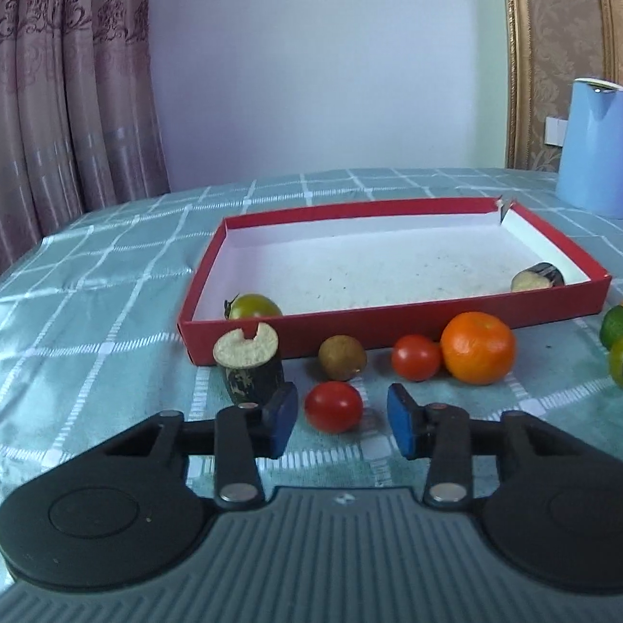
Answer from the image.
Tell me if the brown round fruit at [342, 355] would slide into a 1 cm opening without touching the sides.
no
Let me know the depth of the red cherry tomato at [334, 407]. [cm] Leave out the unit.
16.0
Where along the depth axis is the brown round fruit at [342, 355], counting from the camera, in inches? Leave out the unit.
7.5
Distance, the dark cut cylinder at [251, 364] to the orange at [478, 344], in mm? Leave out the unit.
116
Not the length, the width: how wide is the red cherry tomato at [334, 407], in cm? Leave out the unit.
2.7
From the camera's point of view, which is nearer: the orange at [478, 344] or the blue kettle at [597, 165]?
orange
